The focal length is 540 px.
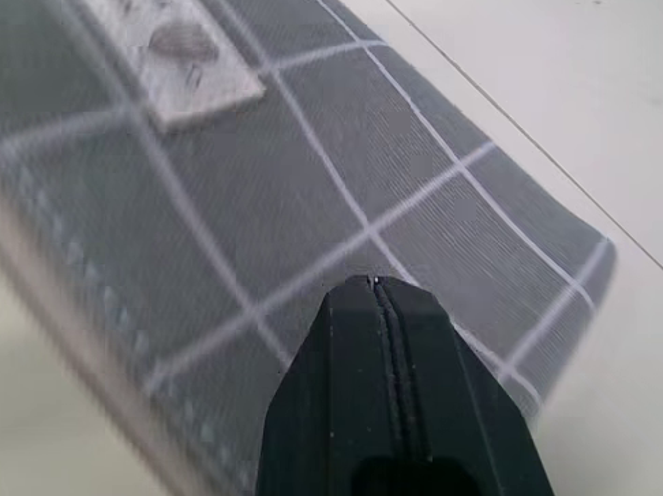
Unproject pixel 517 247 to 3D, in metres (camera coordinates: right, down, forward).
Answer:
(0.047, 0.000, 0.137)

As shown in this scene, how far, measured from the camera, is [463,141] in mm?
155

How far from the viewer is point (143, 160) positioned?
9.5 cm

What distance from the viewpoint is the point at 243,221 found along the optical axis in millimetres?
101

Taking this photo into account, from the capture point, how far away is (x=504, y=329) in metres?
0.120

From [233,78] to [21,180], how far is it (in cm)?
4.9

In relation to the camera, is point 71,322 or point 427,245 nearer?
point 71,322

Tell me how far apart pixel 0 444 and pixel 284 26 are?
0.108 meters

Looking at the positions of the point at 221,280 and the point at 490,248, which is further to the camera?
the point at 490,248

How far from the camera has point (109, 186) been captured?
0.295 feet

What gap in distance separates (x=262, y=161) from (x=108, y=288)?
41 millimetres

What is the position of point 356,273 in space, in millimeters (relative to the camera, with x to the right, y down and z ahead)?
(5, 5, 105)

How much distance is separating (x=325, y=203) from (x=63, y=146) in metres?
0.051

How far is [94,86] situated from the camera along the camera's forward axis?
0.096m

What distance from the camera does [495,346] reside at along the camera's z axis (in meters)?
0.116

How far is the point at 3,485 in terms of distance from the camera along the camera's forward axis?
8.2 centimetres

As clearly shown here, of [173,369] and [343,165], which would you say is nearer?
[173,369]

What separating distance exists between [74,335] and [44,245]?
1.5cm

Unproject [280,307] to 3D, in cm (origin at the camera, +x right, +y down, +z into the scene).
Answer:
(-0.9, 1.0, 9.4)

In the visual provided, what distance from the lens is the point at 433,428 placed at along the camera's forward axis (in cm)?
5.8
